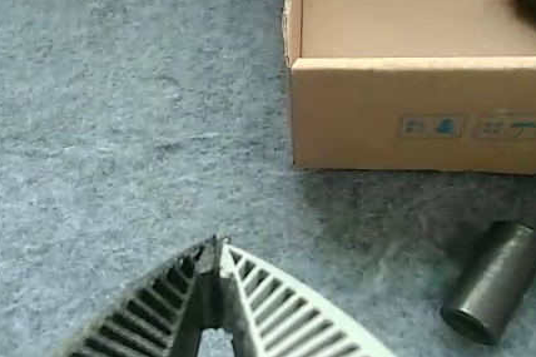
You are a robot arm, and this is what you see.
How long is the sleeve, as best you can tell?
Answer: ~3.7 centimetres
